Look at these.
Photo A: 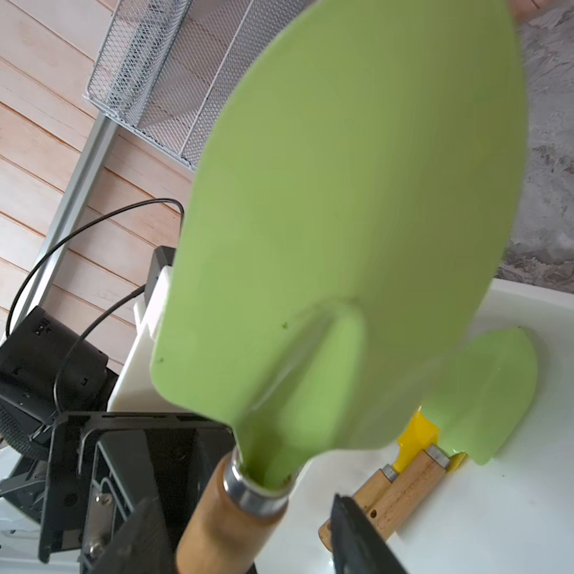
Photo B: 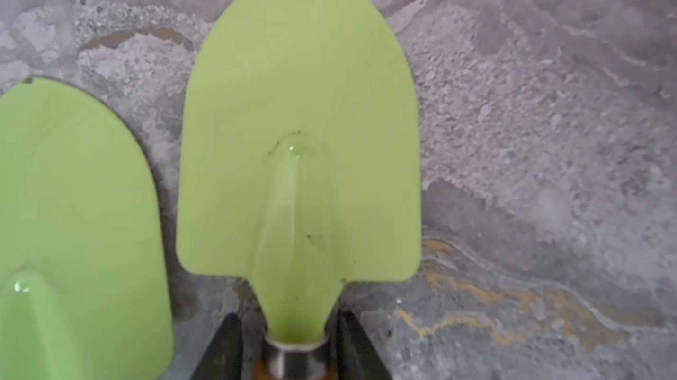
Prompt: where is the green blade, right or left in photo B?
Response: Left

